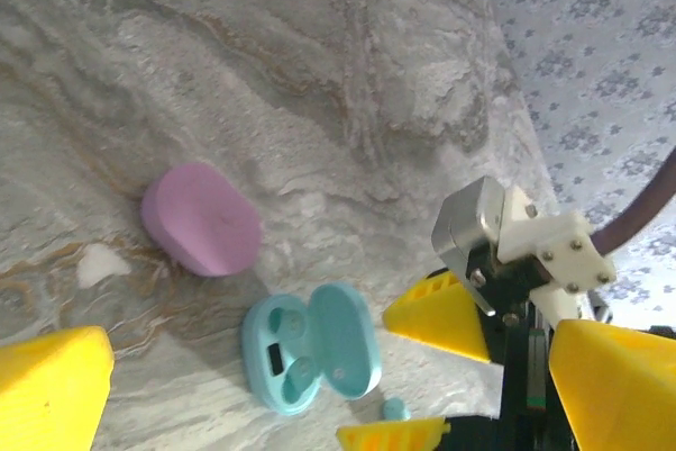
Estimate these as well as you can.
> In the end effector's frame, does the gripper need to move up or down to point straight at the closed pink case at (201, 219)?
down
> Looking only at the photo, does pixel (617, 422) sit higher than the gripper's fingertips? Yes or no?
No
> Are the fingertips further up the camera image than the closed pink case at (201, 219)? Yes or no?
No
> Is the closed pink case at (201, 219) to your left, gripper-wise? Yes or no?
Yes
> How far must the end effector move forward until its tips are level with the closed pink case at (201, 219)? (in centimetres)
10.4
